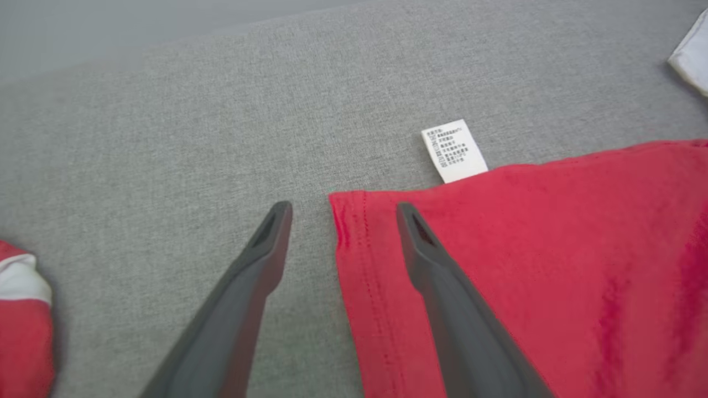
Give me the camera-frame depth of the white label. 146 millimetres
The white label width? 26 millimetres
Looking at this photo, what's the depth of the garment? 130 millimetres
